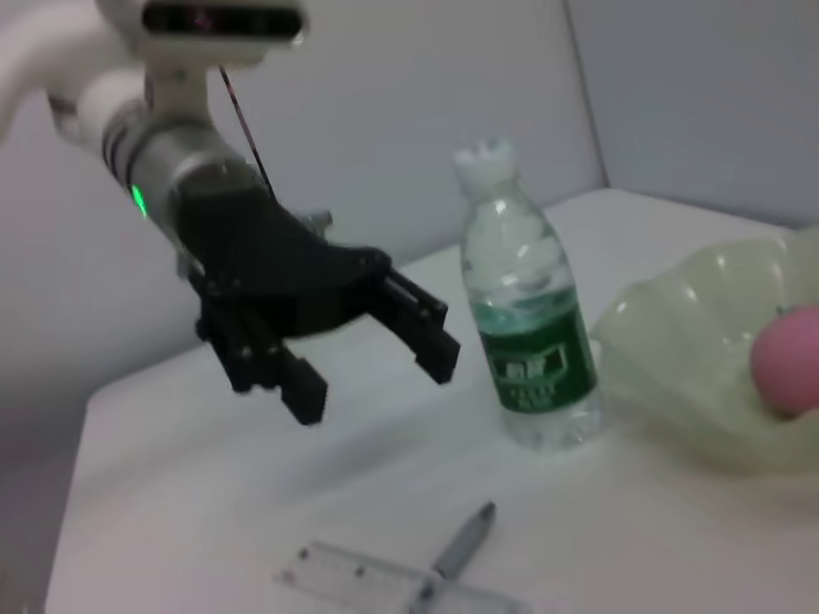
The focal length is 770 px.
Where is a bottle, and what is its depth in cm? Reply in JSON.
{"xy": [531, 338], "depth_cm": 41.3}
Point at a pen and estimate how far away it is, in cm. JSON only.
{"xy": [454, 551], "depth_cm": 38.2}
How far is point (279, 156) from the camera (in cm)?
79.6
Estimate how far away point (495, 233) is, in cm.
40.7
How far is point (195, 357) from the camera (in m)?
0.78
